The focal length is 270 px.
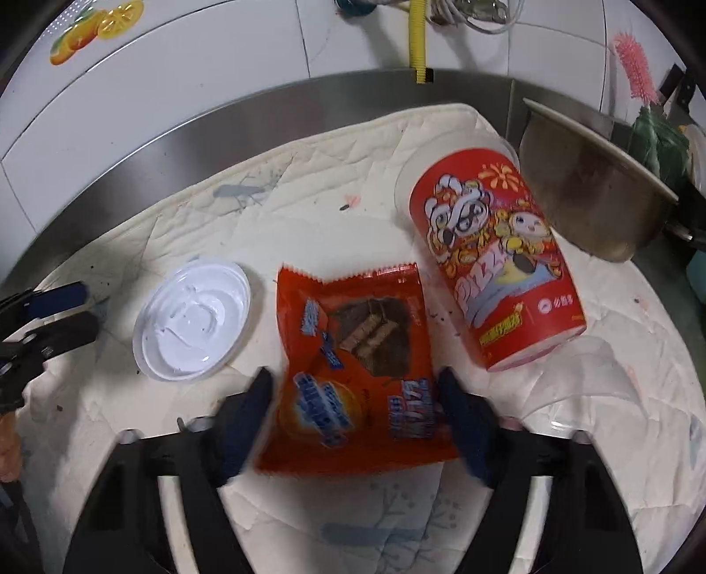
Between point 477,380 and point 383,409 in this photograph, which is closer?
point 383,409

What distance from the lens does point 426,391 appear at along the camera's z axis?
0.10 metres

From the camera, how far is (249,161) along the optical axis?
204mm

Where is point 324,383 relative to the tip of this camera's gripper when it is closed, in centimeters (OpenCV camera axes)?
(-1.2, -0.4, -2.5)

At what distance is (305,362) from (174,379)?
0.10 m

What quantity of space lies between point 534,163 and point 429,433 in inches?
9.32

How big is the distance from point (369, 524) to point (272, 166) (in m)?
0.26

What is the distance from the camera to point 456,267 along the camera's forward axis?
4.77 inches

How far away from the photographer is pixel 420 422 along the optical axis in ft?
0.32

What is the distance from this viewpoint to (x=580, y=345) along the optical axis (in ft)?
0.41

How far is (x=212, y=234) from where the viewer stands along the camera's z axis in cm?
21.9

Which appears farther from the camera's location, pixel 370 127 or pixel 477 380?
pixel 370 127

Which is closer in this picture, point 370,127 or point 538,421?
point 538,421

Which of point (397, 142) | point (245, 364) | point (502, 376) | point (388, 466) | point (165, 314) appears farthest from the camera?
point (397, 142)

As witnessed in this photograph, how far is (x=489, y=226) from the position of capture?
0.11m

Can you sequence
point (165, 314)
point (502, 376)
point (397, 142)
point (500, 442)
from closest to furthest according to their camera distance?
point (500, 442)
point (502, 376)
point (165, 314)
point (397, 142)

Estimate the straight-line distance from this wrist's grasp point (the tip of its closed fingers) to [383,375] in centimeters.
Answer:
2.5

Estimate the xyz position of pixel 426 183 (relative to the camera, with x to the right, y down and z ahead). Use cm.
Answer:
(4.0, -6.3, 13.4)

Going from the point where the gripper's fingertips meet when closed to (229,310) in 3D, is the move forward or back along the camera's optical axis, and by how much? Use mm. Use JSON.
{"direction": "forward", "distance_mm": 43}

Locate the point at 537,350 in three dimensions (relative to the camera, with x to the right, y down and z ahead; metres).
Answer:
(0.081, 0.022, 0.097)

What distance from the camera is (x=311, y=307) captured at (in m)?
0.13

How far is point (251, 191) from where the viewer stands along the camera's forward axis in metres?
0.22

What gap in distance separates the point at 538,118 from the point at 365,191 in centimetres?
18.0

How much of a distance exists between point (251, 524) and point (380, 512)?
63mm

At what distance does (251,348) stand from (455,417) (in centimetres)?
11.9

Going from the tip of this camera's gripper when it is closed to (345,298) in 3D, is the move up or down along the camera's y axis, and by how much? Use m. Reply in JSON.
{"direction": "up", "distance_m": 0.038}

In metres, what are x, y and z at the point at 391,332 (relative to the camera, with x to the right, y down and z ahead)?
(0.018, 0.015, 0.124)
